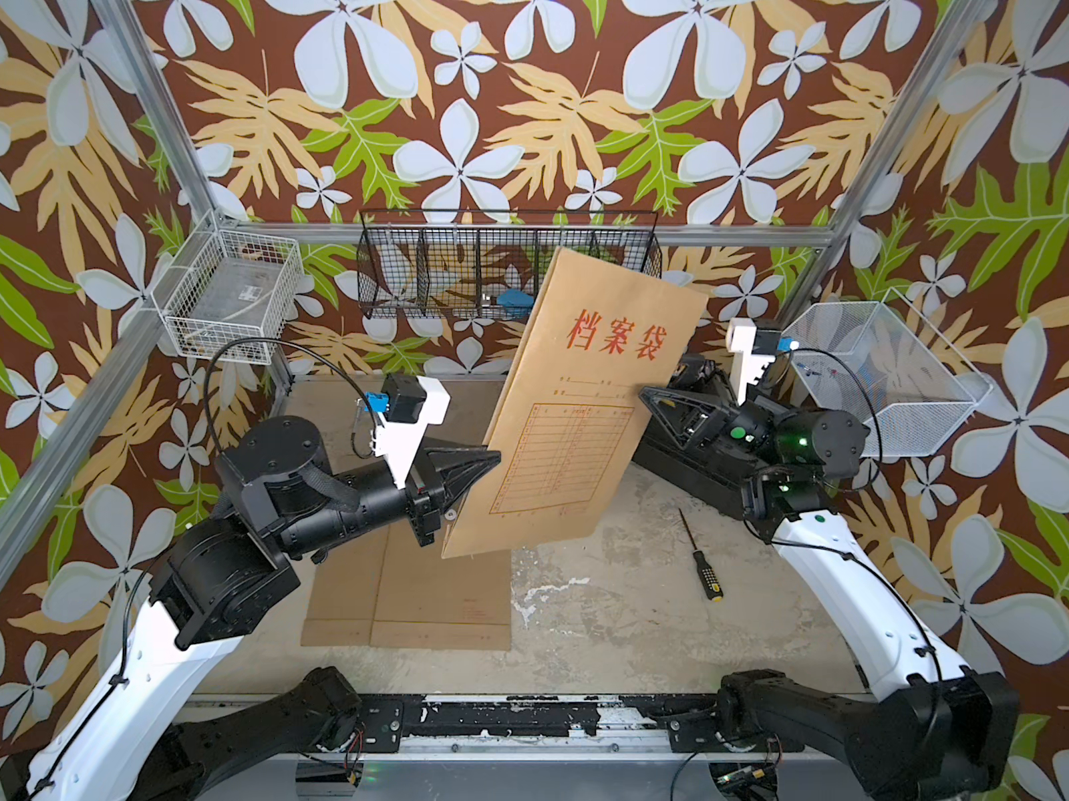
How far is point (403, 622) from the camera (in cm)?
84.5
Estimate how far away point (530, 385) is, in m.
0.441
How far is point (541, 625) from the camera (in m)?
0.857
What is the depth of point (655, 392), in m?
0.530
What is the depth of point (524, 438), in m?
0.490
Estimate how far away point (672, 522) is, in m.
0.984
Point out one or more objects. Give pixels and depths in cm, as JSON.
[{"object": "black yellow toolbox", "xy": [708, 471], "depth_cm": 92.1}, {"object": "black yellow screwdriver", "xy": [709, 581], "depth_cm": 88.0}]
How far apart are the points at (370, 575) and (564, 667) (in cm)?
37.9
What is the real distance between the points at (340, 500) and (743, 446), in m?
0.448
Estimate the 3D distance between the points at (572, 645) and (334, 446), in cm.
64.7
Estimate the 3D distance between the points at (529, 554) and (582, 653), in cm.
19.6
